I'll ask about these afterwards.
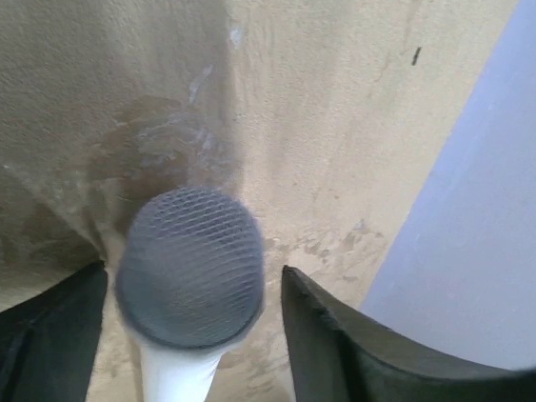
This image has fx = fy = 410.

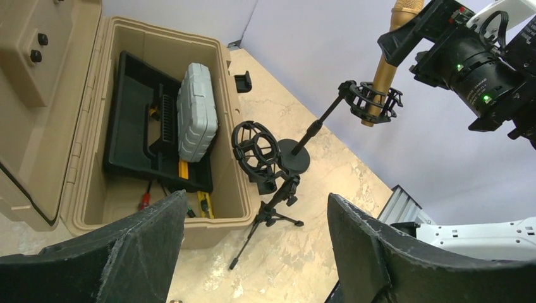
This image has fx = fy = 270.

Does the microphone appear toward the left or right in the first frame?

Left

